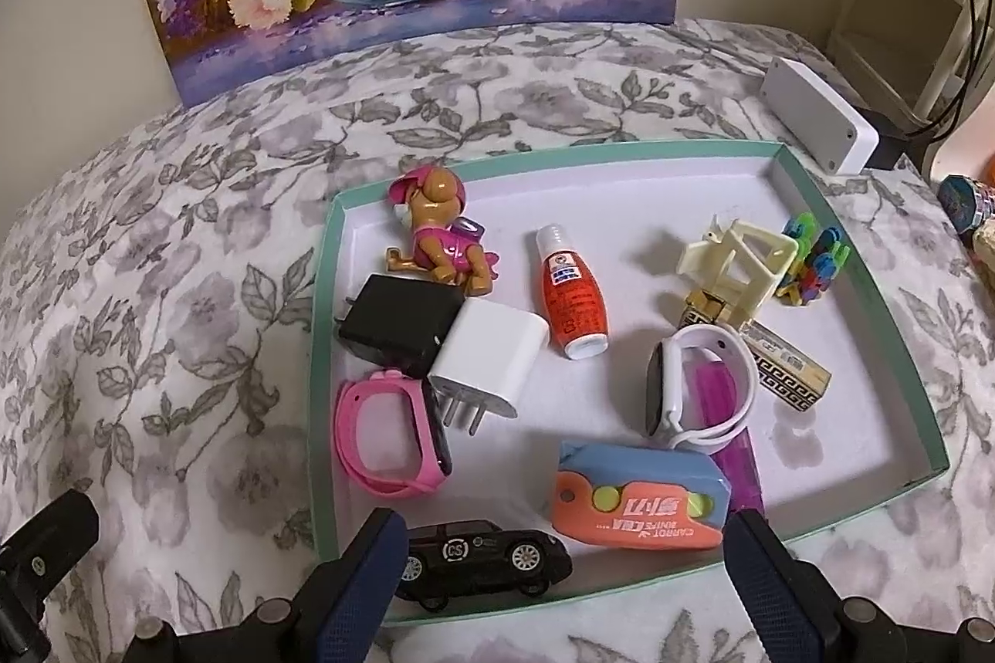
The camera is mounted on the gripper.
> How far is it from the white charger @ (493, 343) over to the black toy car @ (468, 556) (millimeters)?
The distance is about 90 millimeters.
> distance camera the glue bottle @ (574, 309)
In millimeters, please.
The glue bottle @ (574, 309) sits about 218 millimeters away.
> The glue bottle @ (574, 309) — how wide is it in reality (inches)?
It measures about 1.1 inches.
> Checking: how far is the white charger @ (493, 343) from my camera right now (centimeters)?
Approximately 20.3 centimeters.
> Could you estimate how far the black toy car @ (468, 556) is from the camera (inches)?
The camera is 6.5 inches from the black toy car @ (468, 556).
